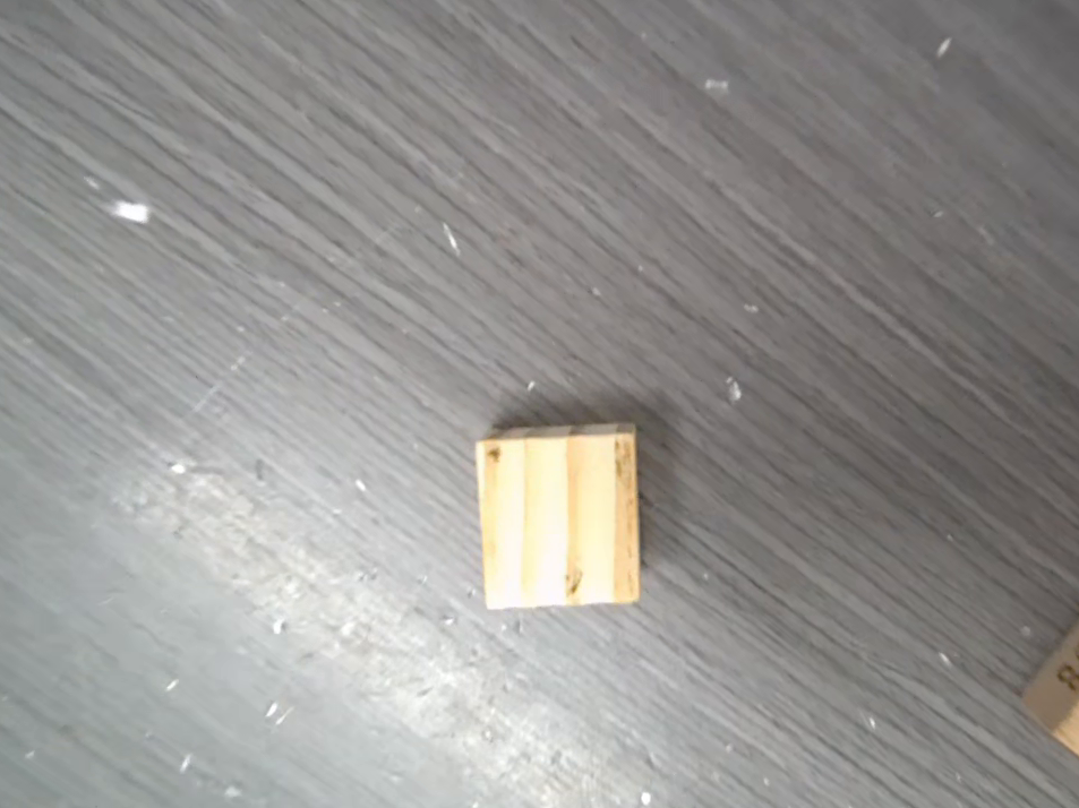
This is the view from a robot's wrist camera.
the plain tan wooden cube at 562,474 - width: 2.8 cm
sensor-to-plain tan wooden cube at 562,474 distance: 13.6 cm
